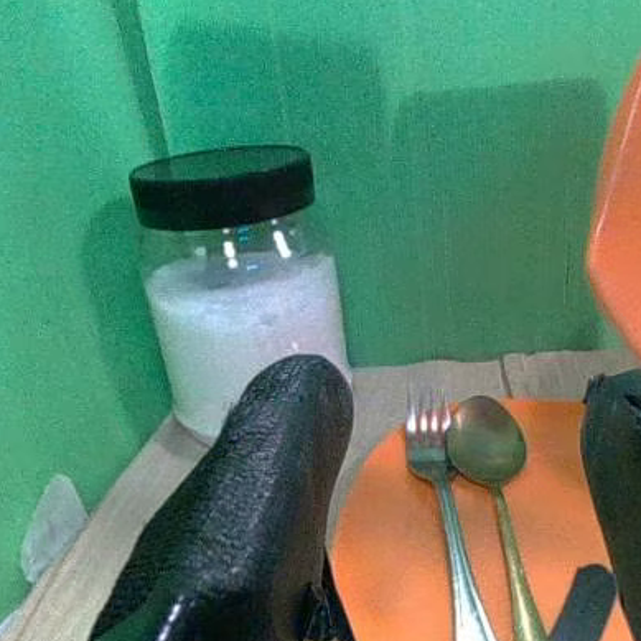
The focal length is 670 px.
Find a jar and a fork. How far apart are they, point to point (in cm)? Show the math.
Jar: at (234, 279), depth ≈ 34.5 cm
Fork: at (468, 613), depth ≈ 25.6 cm
Offset across the image ≈ 17.6 cm
Depth offset = 34.5 − 25.6 = 8.9 cm
Straight-line distance = √(offset across the image² + depth offset²) = √(17.6² + 8.9²) = 19.7 cm
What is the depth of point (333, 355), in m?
0.397
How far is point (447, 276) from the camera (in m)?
0.439
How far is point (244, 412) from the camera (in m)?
0.081
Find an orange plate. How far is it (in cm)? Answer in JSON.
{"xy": [407, 575], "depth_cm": 27.7}
